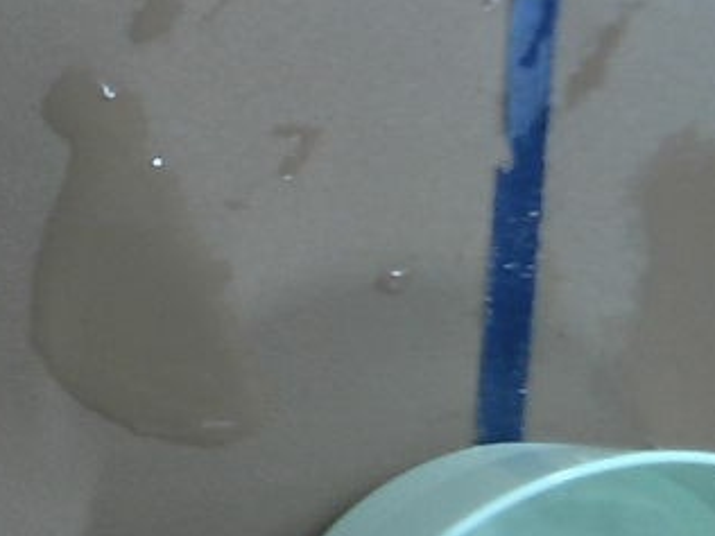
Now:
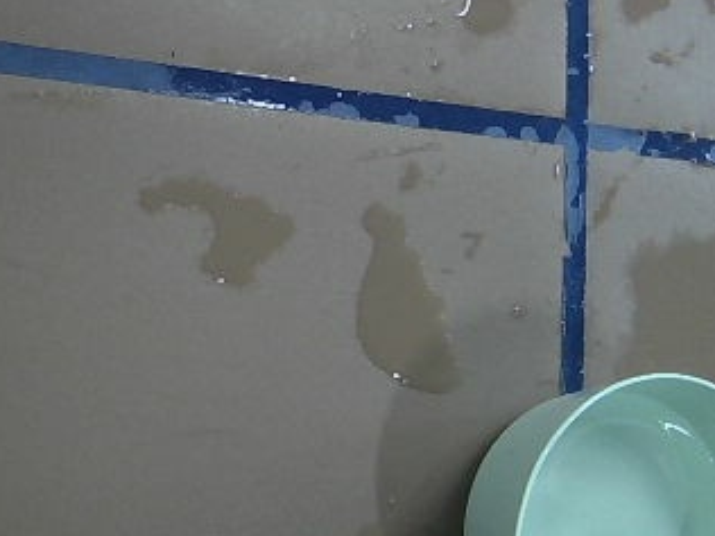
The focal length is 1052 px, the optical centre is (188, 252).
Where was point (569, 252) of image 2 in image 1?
[509, 158]
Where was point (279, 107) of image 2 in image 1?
out of view
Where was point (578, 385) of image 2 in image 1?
[512, 422]
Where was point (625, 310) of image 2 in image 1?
[624, 271]
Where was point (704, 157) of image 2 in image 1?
out of view
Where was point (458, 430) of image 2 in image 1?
[253, 511]
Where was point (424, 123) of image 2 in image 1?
out of view
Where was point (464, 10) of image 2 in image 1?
out of view
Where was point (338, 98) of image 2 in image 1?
out of view
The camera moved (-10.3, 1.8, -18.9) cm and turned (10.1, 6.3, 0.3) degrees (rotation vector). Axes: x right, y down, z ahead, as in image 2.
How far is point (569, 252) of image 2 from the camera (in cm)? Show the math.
Match in image 1: (509, 158)
Lens distortion: small
Corrected for the turn = (509, 158) rotated by (-10.1, -6.3, -0.3) degrees = (386, 343)
Disparity in x = 386 − 569 = -183 px
Pixels from centre = 386 − 188 = 198 px
Depth = (focal length × move right − pixels from centre × move ahead) ÷ disparity = (1052 × (-10.3) − 198 × (-18.9)) ÷ (-183) = (-10835.6 − (-3742.2)) ÷ (-183) = -7093.4 ÷ (-183) = 38.8 cm
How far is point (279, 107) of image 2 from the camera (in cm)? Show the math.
Match in image 1: out of view, so can't triangulate
Depth ≈ 35.3 cm
